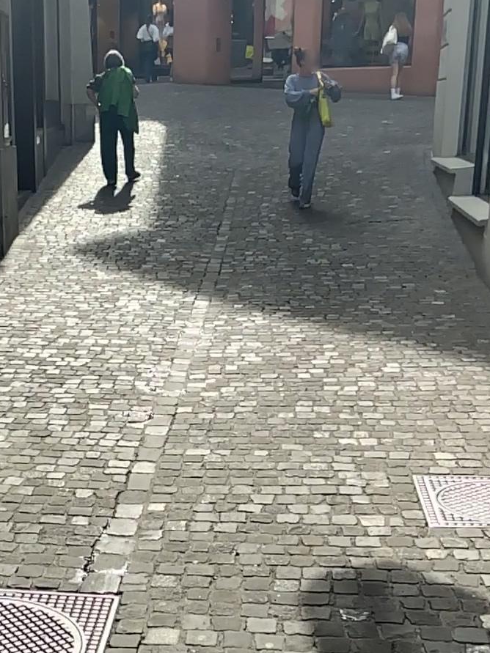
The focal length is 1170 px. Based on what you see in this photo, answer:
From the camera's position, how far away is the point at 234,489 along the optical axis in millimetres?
4747

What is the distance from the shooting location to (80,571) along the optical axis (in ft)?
13.1

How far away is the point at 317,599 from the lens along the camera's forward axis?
3.78 m

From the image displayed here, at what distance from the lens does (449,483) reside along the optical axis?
187 inches
